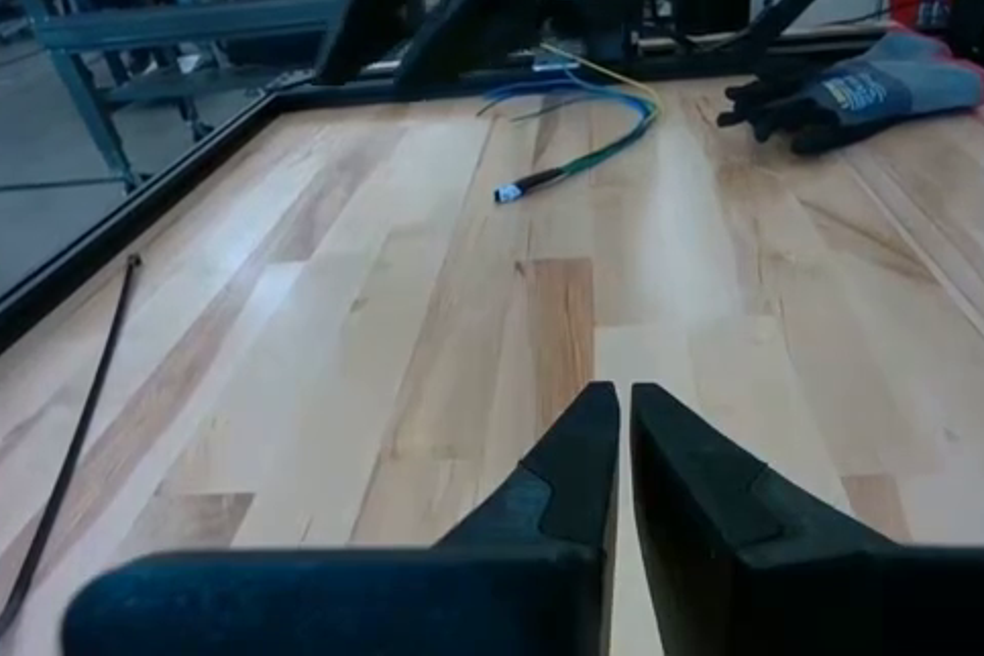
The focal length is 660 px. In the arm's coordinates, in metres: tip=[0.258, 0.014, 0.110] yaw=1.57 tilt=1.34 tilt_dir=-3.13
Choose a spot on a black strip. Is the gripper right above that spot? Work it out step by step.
Black strip: at (11, 612)
Where the gripper would land: below the image
Offset right in the image ≈ -0.227 m
Offset up in the image ≈ 0.058 m
Image right, in the arm's axes = (cos(yaw), sin(yaw)) = (cos(1.57), sin(1.57)) = (0.001, 1.000)
Image up, in the arm's axes = (-sin(yaw), cos(yaw)) = (-1.000, 0.001)
Move = offset right × image right + offset up × image up = -0.227 × (0.001, 1.000) + 0.058 × (-1.000, 0.001) = (-0.058, -0.227) m
Goal = tip + move = (0.258, 0.014) + (-0.058, -0.227) = (0.200, -0.213) m
Distance to move = √((-0.058)² + (-0.227)²) = 0.234 m
Lined up (within 0.02 m)? 0.234 ≥ 0.02, so no
